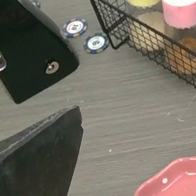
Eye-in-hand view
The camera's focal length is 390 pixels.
Operator: Who's farther from the camera here, the spot at 137,88 or the spot at 104,6?
Robot: The spot at 104,6
Operator: Who's farther from the camera here, the spot at 0,113 or the spot at 53,170?
Robot: The spot at 0,113
Operator: Who's farther from the camera here, the spot at 5,187 or the spot at 162,90?
Robot: The spot at 162,90
Operator: Depth of the spot at 72,168 from the viewer?
Robot: 15 cm
Operator: Can you measure the spot at 53,170 to the spot at 72,168?
Robot: 2 cm
